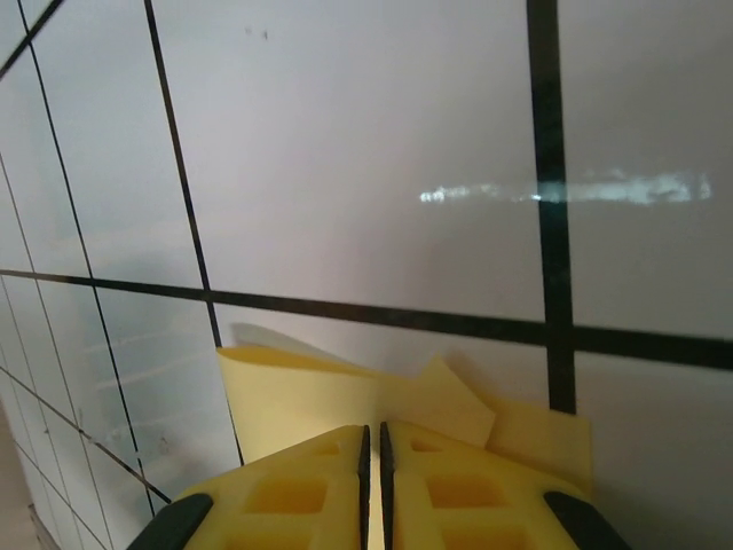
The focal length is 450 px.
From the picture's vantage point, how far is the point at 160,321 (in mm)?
159

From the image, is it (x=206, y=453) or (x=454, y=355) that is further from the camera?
(x=206, y=453)

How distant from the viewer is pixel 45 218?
0.224 metres

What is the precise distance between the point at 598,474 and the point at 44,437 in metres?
0.451

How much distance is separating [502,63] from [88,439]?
12.21 inches

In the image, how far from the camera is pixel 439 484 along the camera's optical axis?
7.0cm

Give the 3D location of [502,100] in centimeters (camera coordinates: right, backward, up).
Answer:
(1.9, -6.3, 2.5)

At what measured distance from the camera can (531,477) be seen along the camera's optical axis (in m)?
0.067

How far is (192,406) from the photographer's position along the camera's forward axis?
0.158m

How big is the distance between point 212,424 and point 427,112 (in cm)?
12.6

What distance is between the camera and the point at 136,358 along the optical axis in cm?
18.4

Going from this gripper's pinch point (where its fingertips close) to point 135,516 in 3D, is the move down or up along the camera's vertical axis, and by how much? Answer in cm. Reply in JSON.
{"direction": "down", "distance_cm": 9.5}

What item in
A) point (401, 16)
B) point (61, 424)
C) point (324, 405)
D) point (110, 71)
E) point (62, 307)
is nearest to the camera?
point (401, 16)

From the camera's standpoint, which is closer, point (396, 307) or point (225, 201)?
point (396, 307)

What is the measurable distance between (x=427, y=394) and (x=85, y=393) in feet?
0.800

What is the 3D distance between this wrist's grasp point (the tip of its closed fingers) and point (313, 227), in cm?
4.7

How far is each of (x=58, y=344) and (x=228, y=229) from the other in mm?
216

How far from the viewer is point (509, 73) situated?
6.2 centimetres

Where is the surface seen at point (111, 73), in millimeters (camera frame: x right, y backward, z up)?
(-79, -139, 64)

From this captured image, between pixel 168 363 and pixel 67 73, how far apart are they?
0.365 ft

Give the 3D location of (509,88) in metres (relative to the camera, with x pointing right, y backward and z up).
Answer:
(0.020, -0.062, 0.026)

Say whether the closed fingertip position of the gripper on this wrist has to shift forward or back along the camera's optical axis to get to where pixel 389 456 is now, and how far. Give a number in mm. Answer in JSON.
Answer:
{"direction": "back", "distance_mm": 18}

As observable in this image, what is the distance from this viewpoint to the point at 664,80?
0.166 ft

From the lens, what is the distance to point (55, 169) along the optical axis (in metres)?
0.196

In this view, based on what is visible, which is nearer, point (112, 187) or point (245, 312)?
point (245, 312)

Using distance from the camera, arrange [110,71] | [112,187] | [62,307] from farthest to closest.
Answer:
1. [62,307]
2. [112,187]
3. [110,71]

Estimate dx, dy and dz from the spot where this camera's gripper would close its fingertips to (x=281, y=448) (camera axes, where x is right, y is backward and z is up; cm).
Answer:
(-2.5, -2.8, -1.1)
